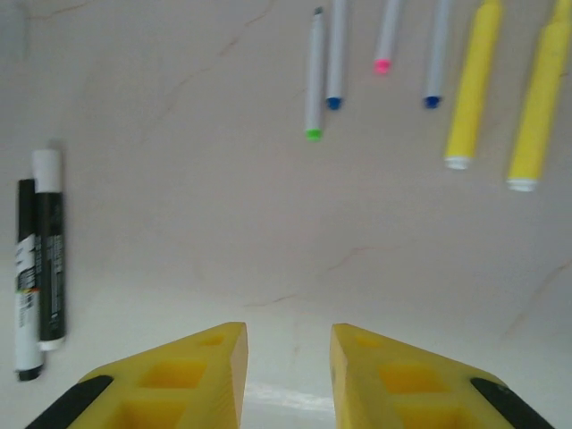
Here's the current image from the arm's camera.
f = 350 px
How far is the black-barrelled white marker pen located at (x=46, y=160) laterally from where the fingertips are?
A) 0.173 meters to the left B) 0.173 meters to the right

A

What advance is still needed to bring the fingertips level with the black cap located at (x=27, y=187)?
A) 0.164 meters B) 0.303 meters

A

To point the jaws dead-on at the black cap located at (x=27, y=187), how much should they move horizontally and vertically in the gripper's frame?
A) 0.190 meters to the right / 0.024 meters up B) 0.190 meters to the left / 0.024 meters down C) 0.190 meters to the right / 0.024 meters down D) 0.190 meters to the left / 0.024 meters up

B

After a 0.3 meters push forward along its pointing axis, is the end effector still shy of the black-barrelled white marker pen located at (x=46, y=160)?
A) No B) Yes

A

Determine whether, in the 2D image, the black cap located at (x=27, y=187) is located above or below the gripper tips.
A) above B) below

A

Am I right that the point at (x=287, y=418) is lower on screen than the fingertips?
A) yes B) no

A

